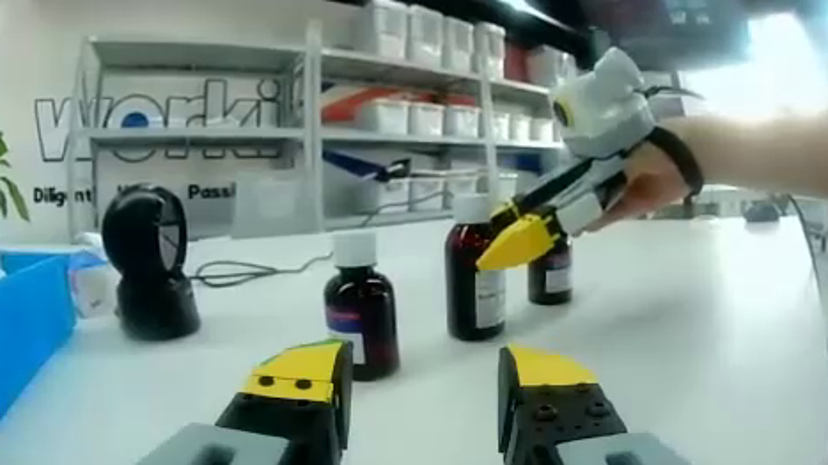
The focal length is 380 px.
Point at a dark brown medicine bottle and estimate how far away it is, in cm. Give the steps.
Position in the image: (359, 295)
Opposite edges: (327, 308), (394, 303)
Apparent size = √((394 − 327)² + (308 − 303)²) = 67 px
Real size ≈ 4.2 cm
Depth = focal length × real size / apparent size = 380 × 4.2 / 67 = 23.8 cm
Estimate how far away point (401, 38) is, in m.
2.45
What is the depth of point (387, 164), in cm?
257.4
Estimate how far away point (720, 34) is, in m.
0.80
